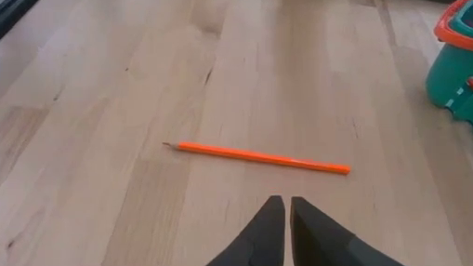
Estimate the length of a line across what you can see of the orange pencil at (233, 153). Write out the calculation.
Actual size ≈ 17.5 cm
Edge pixels: (164, 143), (349, 170)
Size in pixels = √((349 − 164)² + (170 − 143)²) = 187 px
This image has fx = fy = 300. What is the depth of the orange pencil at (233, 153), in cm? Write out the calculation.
Distance = focal length × actual size ÷ size in pixels = 300 × 17.5 ÷ 187 = 28.1 cm
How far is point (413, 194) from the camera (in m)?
0.284
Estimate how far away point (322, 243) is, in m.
0.073
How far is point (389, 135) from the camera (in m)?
0.327
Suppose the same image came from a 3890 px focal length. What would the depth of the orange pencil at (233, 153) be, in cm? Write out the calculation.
Distance = focal length × actual size ÷ size in pixels = 3890 × 17.5 ÷ 187 = 364.0 cm
